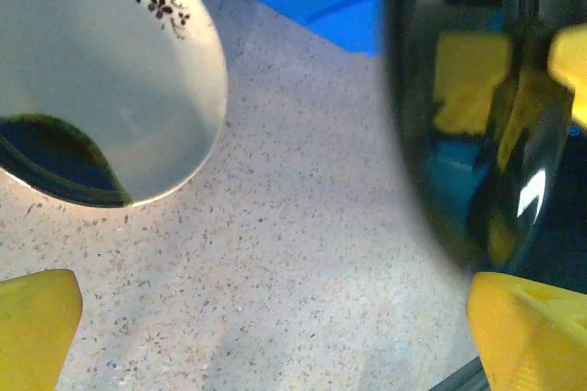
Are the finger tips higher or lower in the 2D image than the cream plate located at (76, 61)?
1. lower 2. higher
1
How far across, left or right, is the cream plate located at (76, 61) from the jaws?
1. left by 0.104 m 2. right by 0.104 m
1
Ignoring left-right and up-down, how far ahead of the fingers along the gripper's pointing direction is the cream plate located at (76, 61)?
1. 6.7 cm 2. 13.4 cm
2
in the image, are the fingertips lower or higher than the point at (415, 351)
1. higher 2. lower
1
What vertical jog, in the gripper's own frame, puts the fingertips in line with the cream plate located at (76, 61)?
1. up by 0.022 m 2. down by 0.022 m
1
